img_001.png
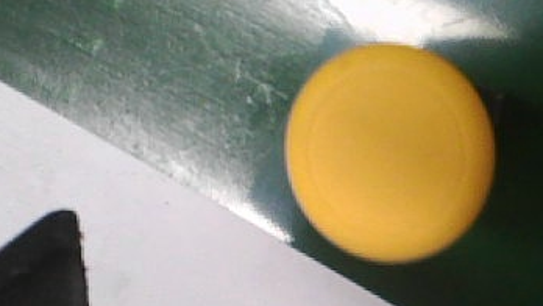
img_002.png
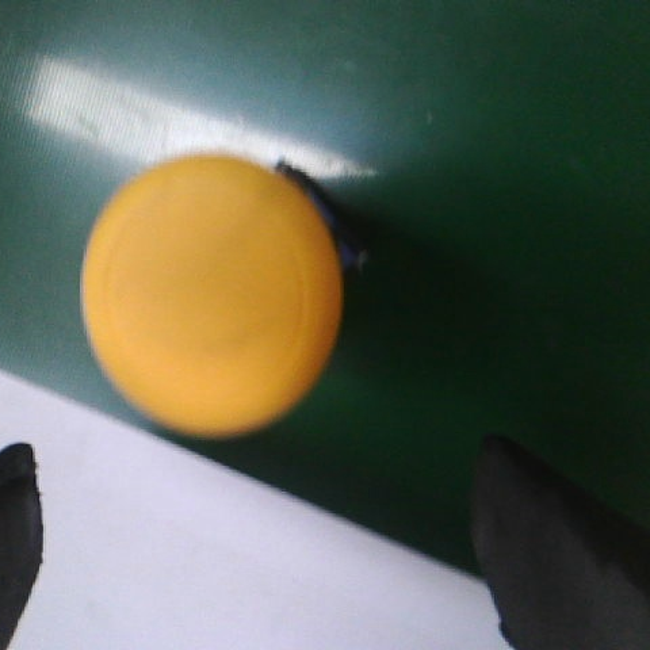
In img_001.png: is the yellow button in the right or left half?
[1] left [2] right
2
